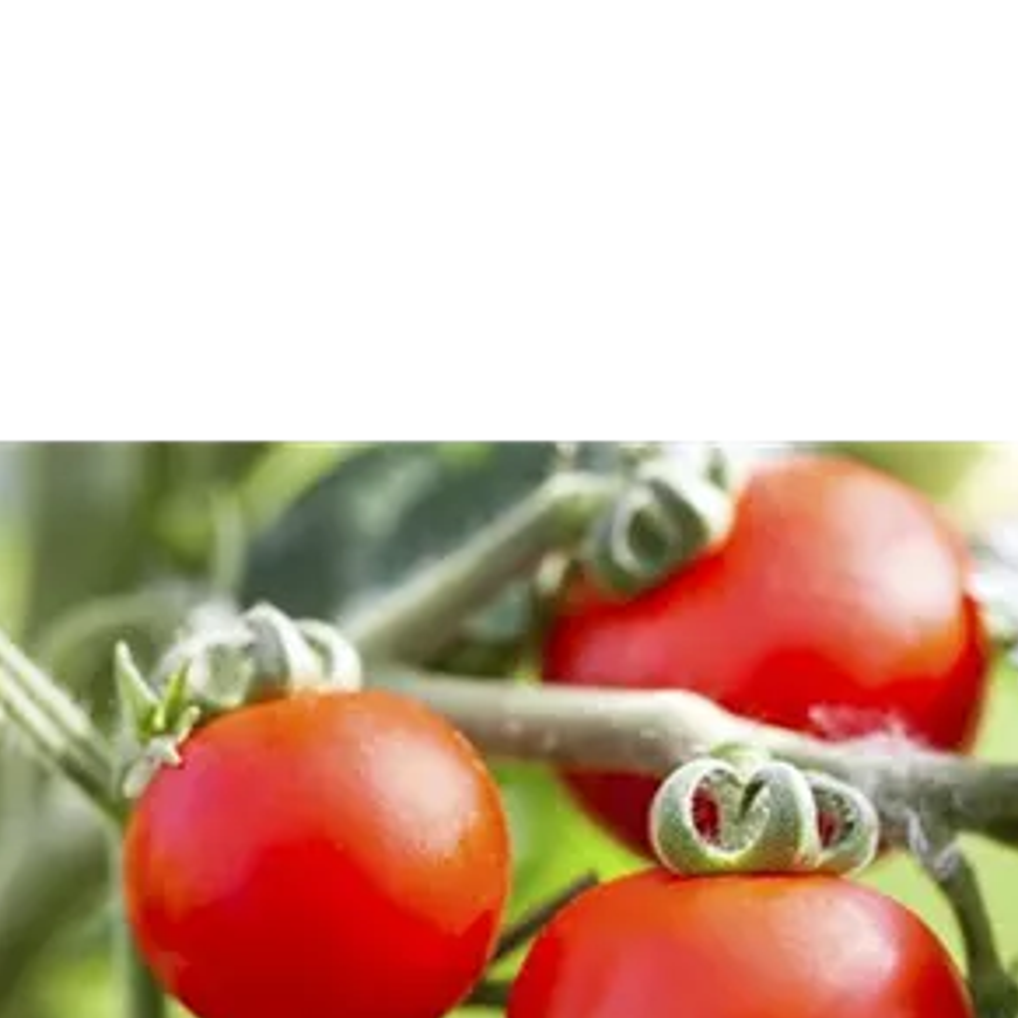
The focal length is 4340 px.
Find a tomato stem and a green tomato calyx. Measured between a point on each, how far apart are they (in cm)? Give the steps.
Tomato stem: pixel (704, 729), depth ≈ 34.3 cm
Green tomato calyx: pixel (760, 820), depth ≈ 32.5 cm
Offset across the image ≈ 0.8 cm
Depth offset = 34.3 - 32.5 = 1.8 cm
Total distance = √(offset across the image² + depth offset²) = √(0.8² + 1.8²) = 2.0 cm
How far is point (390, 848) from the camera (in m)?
0.327
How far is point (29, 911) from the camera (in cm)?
39.5
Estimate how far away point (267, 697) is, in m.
0.338
